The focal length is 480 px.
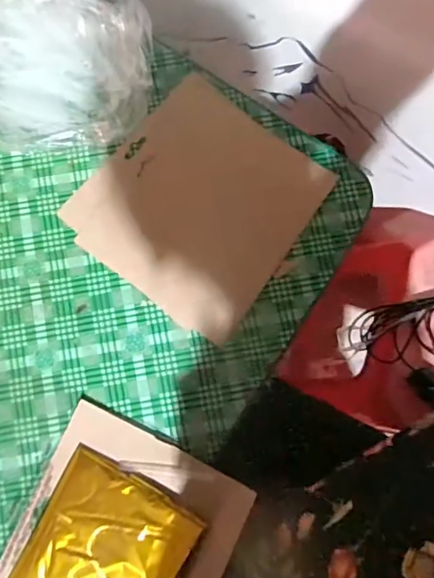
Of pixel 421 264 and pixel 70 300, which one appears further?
pixel 421 264

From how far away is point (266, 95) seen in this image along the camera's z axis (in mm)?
683

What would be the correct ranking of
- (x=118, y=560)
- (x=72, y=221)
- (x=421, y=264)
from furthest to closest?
(x=421, y=264) → (x=72, y=221) → (x=118, y=560)

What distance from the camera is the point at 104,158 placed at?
0.442 metres

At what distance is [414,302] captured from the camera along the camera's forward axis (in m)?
0.697

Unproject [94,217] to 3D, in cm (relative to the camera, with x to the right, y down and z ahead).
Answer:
(-11.4, -6.7, 43.4)

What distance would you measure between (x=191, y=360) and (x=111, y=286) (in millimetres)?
98

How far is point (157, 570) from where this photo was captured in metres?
0.390

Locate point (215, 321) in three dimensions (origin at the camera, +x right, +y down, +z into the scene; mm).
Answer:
(-2, 27, 429)

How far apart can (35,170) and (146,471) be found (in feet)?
0.938

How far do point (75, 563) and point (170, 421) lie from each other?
0.428ft

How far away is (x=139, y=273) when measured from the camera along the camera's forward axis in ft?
1.411

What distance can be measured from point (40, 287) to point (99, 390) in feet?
0.347

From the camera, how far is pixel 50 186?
0.434 meters

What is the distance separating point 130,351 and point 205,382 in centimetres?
7.1

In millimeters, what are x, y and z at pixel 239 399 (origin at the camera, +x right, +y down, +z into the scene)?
(18, 94, 425)

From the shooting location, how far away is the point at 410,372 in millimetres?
670

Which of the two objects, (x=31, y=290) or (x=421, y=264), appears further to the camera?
(x=421, y=264)

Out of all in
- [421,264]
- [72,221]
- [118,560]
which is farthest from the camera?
[421,264]

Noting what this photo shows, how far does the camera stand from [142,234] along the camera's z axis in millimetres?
436

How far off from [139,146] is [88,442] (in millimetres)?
271

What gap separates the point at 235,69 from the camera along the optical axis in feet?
2.161

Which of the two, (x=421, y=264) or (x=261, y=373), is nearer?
(x=261, y=373)
